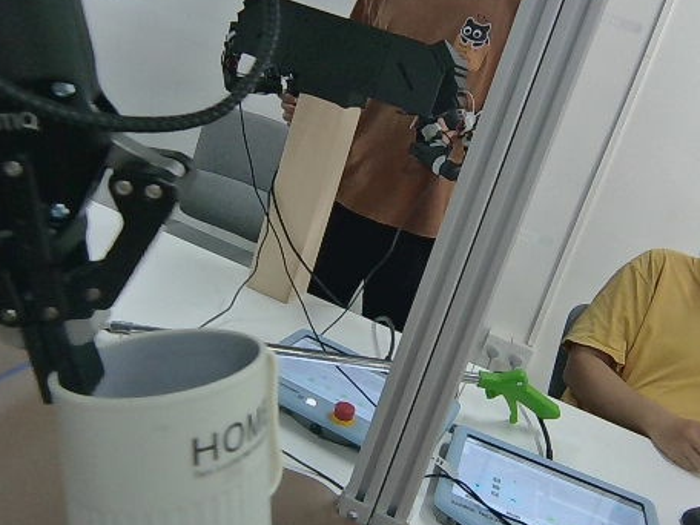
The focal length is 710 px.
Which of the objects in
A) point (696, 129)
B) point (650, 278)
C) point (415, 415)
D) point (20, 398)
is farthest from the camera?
point (696, 129)

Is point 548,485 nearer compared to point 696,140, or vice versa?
point 548,485

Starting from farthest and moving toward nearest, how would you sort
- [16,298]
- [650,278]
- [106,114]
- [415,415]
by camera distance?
[650,278]
[415,415]
[16,298]
[106,114]

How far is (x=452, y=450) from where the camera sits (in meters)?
1.004

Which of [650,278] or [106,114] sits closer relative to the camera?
[106,114]

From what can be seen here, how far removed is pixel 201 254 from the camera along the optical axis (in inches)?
58.52

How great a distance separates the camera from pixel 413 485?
25.99 inches

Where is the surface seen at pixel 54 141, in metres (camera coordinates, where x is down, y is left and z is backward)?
(-0.042, 0.102, -0.246)

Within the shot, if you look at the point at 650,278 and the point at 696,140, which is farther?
the point at 696,140

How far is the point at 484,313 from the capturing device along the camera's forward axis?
60.1 centimetres

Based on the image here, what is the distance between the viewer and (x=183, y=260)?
1.432 m

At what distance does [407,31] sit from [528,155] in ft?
3.910

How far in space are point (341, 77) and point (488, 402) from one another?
0.624 meters

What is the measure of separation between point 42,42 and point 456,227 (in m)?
0.406

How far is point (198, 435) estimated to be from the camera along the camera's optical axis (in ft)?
1.019

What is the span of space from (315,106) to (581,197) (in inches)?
55.30

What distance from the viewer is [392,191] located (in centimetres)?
167.7

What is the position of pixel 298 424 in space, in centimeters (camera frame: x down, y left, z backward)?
(22.4, 7.1, -100.1)

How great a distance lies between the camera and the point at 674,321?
57.44 inches

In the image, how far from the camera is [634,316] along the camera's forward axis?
4.884 ft

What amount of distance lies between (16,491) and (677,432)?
106.0 centimetres

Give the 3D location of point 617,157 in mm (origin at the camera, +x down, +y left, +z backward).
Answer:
(-352, -896, -2335)
